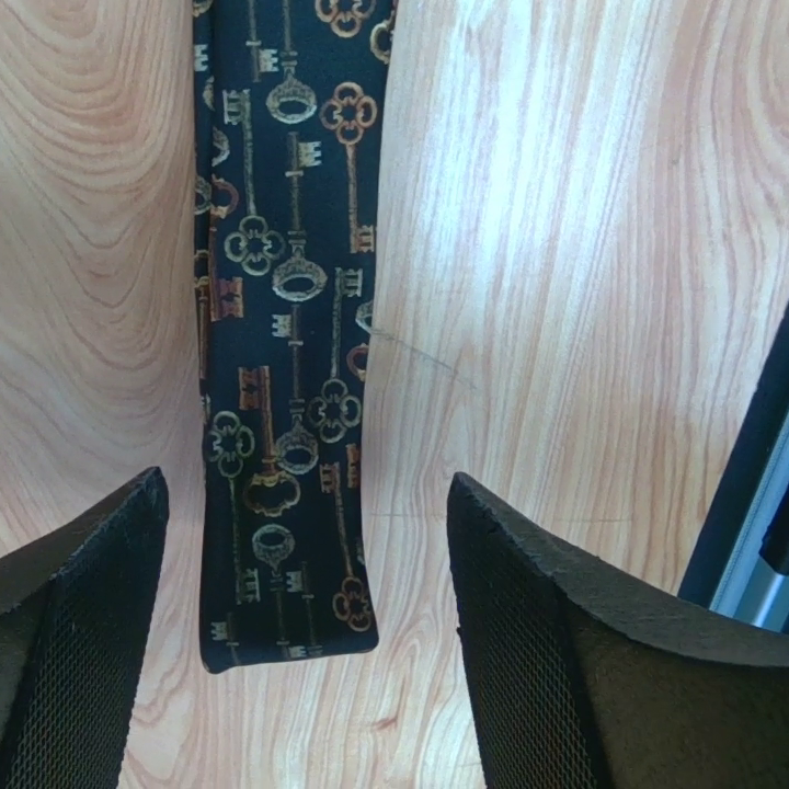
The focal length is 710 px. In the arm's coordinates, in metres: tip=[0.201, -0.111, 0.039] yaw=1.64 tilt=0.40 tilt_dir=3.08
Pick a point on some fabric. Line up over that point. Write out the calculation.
Fabric: at (287, 53)
Where the gripper would land: (304, 465)
Offset right in the image: about -0.002 m
Offset up in the image: about 0.082 m
Image right, in the arm's axes = (cos(yaw), sin(yaw)) = (cos(1.64), sin(1.64)) = (-0.069, 0.998)
Image up, in the arm's axes = (-sin(yaw), cos(yaw)) = (-0.998, -0.069)
Move = offset right * image right + offset up * image up = -0.002 * (-0.069, 0.998) + 0.082 * (-0.998, -0.069) = (-0.082, -0.008) m
Target = tip + move = (0.201, -0.111) + (-0.082, -0.008) = (0.119, -0.119) m
Distance to move = sqrt((-0.082)^2 + (-0.008)^2) = 0.082 m
Lined up to begin with (within 0.02 m)? 0.082 >= 0.02, so no
